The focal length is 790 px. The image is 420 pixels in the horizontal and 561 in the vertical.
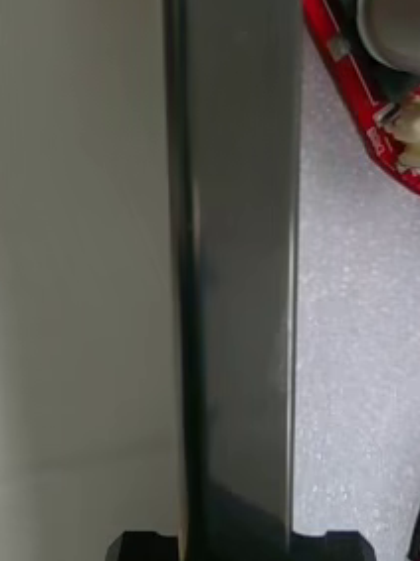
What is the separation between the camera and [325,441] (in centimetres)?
16.4

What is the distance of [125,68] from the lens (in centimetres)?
11.5

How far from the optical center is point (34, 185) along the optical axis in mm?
118

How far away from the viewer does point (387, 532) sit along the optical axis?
7.25 inches

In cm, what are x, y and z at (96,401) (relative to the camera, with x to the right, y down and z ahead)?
(-1.9, 2.0, 13.9)

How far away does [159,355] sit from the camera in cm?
14.0

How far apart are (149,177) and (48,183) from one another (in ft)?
0.052

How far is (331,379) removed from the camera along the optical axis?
0.158m

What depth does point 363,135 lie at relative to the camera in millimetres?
133

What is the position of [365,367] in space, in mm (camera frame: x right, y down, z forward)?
(31, 17, 160)

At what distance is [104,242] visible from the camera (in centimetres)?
12.6

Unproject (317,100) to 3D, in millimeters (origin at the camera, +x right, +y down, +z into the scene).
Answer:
(18, -31, 130)

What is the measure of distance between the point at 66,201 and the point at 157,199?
15mm

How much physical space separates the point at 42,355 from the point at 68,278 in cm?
1.4

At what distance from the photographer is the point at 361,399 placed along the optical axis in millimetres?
163
